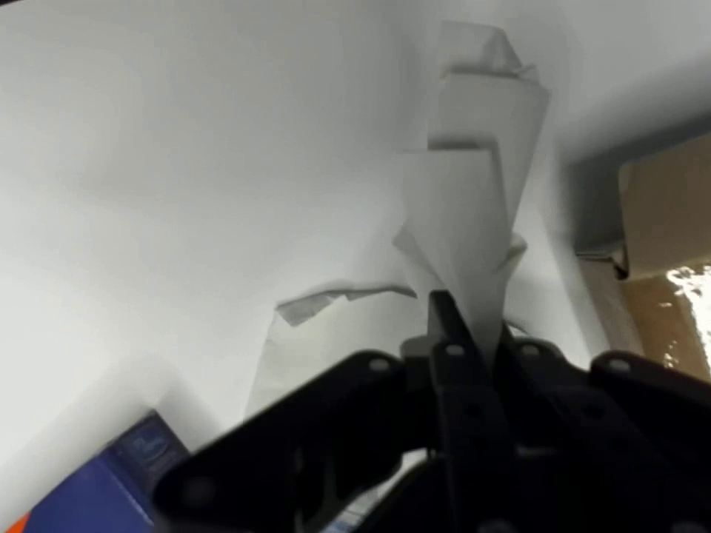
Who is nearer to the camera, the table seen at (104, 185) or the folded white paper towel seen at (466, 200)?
The folded white paper towel.
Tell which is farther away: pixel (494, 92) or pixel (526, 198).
Pixel (526, 198).
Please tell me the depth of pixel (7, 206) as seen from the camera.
0.250 m.
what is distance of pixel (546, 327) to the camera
0.228 m.
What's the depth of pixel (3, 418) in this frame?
0.257 m.
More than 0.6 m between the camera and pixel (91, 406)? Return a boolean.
False
